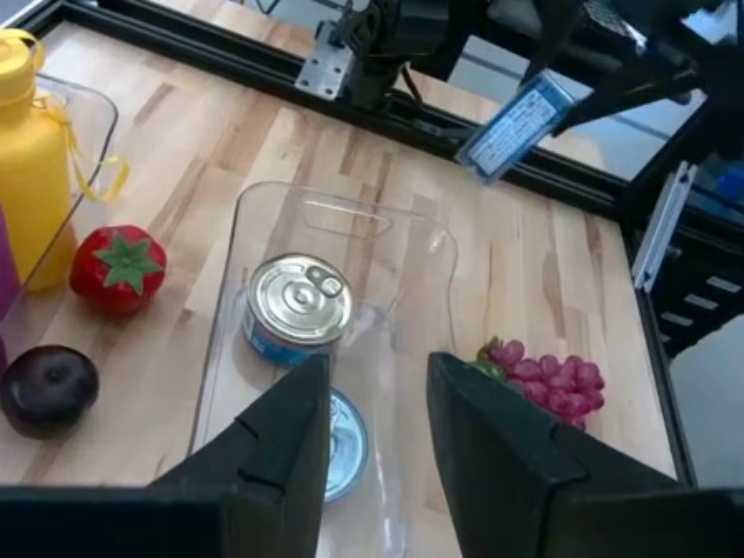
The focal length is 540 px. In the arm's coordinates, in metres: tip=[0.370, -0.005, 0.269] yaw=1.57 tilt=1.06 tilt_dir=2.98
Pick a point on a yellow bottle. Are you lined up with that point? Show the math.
Yellow bottle: pixel (9, 132)
Going straight down, the gripper lands: below the picture
Error right in the picture ≈ -0.166 m
Error up in the picture ≈ 0.207 m
Picture right, in the arm's axes = (cos(yaw), sin(yaw)) = (cos(1.57), sin(1.57)) = (0.001, 1.000)
Picture up, in the arm's axes = (-sin(yaw), cos(yaw)) = (-1.000, 0.001)
Move = error right × picture right + error up × picture up = -0.166 × (0.001, 1.000) + 0.207 × (-1.000, 0.001) = (-0.207, -0.166) m
Goal = tip + move = (0.370, -0.005) + (-0.207, -0.166) = (0.163, -0.171) m
Length of the move = √((-0.207)² + (-0.166)²) = 0.265 m
Lined up (within 0.02 m)? 0.265 ≥ 0.02, so no
